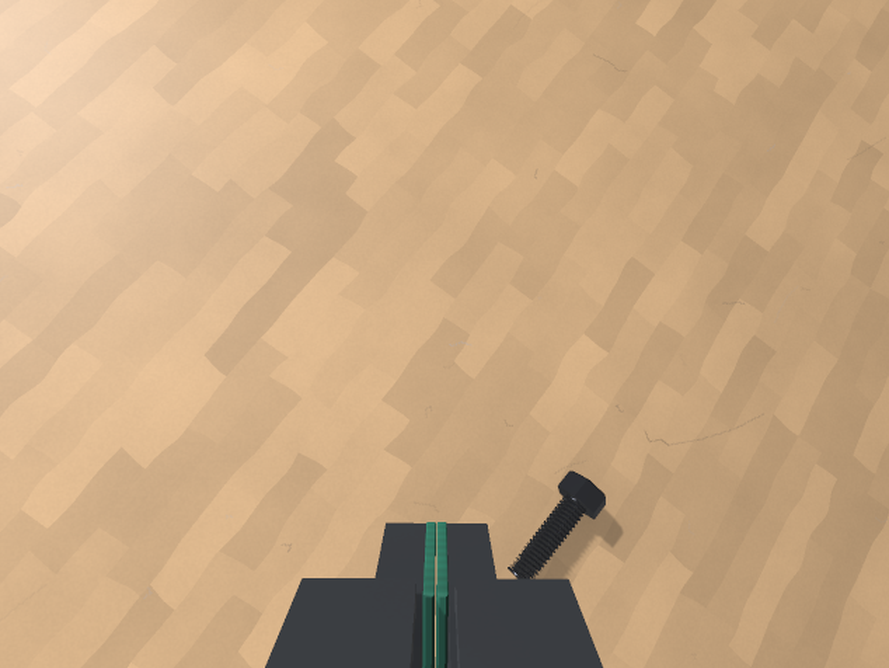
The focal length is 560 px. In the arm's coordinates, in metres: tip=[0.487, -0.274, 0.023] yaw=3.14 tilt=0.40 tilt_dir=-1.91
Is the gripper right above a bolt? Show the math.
Bolt: at (560, 524)
Spot straight below the gripper: (417, 531)
Offset right in the image ≈ 0.040 m
Offset up in the image ≈ 0.003 m
Image right, in the arm's axes = (cos(yaw), sin(yaw)) = (cos(3.14), sin(3.14)) = (-1.000, 0.002)
Image up, in the arm's axes = (-sin(yaw), cos(yaw)) = (-0.002, -1.000)
Move = offset right × image right + offset up × image up = 0.040 × (-1.000, 0.002) + 0.003 × (-0.002, -1.000) = (-0.040, -0.003) m
New position = tip + move = (0.487, -0.274) + (-0.040, -0.003) = (0.447, -0.277) m
Distance to move = √((-0.040)² + (-0.003)²) = 0.040 m
Lined up (within 0.02 m)? 0.040 ≥ 0.02, so no
